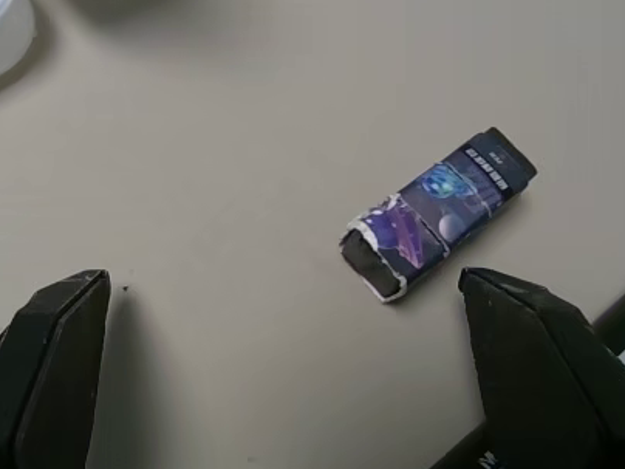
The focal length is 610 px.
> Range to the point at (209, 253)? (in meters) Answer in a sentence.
In this image, the depth of the point at (209, 253) is roughly 0.131 meters.
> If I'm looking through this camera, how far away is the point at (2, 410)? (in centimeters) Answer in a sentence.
The point at (2, 410) lies at roughly 7.4 centimeters from the camera.
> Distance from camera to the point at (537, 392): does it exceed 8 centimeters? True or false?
True.
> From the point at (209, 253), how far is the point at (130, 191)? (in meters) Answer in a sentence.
The distance separating the point at (209, 253) and the point at (130, 191) is roughly 0.023 meters.
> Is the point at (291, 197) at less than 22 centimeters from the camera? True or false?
True.
